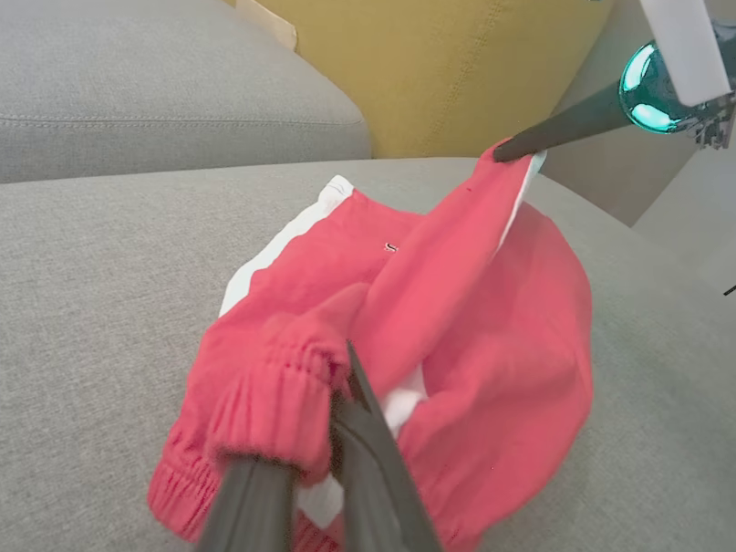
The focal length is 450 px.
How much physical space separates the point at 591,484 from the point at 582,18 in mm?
702

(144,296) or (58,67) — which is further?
(58,67)

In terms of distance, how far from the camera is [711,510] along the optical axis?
0.820ft

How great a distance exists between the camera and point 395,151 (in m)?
0.735

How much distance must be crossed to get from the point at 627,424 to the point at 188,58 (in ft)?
1.911

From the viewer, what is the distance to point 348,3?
0.751 m

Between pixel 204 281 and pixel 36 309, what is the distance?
7.8 centimetres

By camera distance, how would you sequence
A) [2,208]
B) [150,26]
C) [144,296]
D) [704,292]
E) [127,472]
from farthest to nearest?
[150,26] → [704,292] → [2,208] → [144,296] → [127,472]

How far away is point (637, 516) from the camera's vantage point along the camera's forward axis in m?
0.221

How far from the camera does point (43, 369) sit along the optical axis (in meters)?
0.158

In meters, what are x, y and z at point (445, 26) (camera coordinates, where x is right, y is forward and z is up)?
(0.103, 0.639, 0.339)

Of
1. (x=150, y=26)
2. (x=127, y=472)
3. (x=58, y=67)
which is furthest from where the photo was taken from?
(x=150, y=26)

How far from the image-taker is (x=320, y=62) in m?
0.813

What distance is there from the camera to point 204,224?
0.270m

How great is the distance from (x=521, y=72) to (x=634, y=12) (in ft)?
0.754

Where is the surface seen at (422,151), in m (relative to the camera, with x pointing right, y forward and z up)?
(0.082, 0.717, 0.191)

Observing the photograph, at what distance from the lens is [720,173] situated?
0.926 meters

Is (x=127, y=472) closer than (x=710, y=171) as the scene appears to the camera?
Yes

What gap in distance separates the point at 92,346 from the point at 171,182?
17.9cm

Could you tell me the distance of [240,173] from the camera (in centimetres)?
35.8

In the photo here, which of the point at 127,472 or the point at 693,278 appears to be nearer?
the point at 127,472

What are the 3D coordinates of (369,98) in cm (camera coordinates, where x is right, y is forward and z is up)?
(0.1, 74.6, 28.6)

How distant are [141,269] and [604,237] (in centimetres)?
46.5
